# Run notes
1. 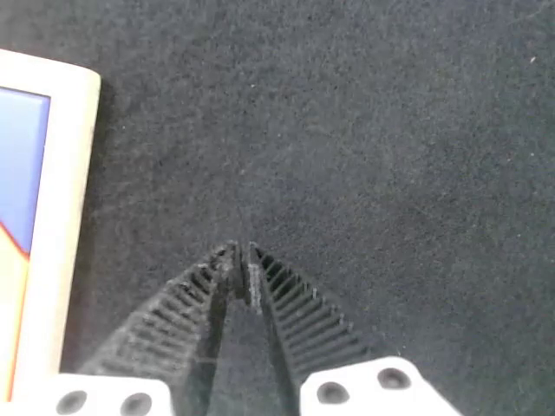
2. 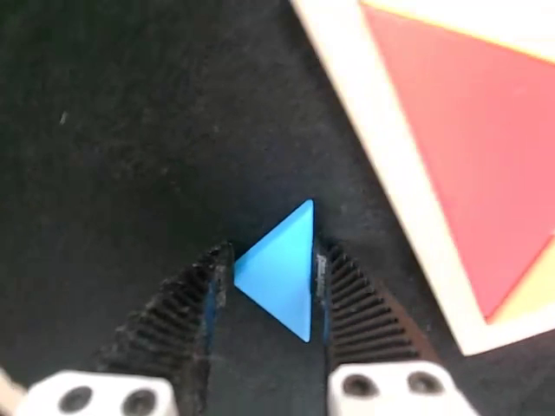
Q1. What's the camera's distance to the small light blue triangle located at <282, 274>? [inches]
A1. 4.6 in.

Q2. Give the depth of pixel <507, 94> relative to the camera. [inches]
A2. 3.7 in.

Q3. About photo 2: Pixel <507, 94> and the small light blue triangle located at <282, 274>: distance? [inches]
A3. 2.9 in.

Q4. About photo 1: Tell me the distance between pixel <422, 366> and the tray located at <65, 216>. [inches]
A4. 5.2 in.

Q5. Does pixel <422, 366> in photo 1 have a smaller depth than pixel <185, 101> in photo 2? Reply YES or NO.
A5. NO.

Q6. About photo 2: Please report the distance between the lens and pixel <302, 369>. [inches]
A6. 5.7 in.

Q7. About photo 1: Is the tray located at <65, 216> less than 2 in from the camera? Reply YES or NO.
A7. NO.

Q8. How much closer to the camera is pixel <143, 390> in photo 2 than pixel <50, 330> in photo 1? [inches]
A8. 2.2 in.

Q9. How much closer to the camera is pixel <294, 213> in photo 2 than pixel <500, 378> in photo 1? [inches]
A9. 1.1 in.

